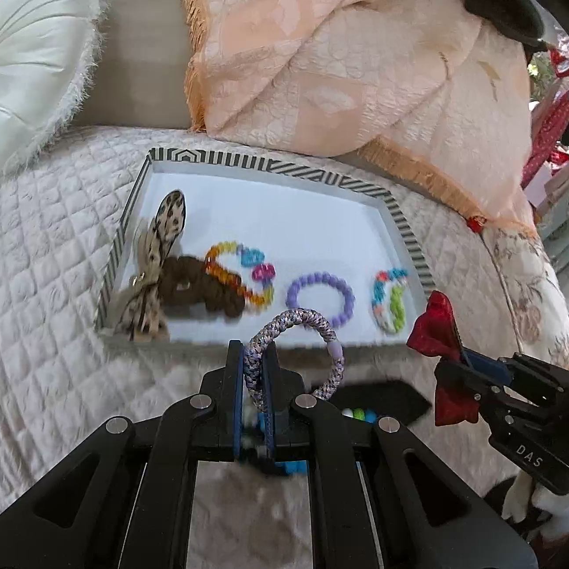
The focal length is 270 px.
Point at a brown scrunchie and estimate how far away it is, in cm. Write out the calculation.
Position in the image: (201, 291)
Opposite edges: (159, 277), (240, 293)
Size in the image = √((240 − 159)² + (293 − 277)²) = 83 px
Physical size ≈ 6.6 cm
Distance from the camera = focal length × physical size ÷ size in the image = 270 × 6.6 ÷ 83 = 21.5 cm
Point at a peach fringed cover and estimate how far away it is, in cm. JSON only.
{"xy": [341, 73], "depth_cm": 28.9}
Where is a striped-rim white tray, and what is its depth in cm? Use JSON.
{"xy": [400, 218], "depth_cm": 31.6}
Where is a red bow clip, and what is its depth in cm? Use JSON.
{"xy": [435, 332], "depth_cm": 14.4}
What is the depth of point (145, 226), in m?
0.255
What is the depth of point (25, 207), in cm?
24.0
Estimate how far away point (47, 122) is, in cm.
23.7
